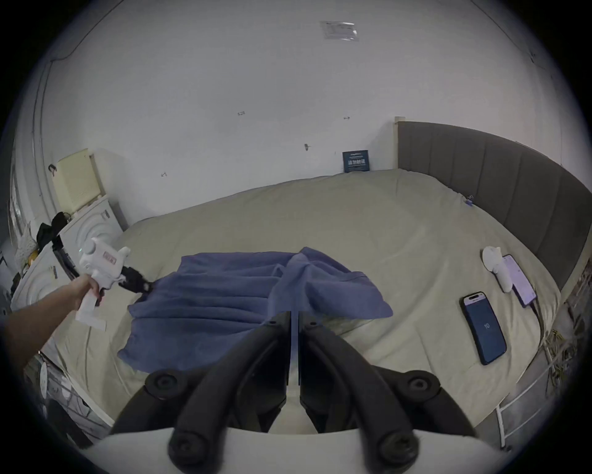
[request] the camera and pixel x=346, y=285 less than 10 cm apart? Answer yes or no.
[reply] No.
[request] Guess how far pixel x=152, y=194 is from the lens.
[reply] 99.7 cm.
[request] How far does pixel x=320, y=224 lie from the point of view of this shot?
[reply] 52.5 cm.
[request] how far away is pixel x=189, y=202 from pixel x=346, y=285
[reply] 119.4 cm.
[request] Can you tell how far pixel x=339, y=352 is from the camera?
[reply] 6.2 cm.
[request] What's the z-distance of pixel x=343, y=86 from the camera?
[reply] 75.9 cm.
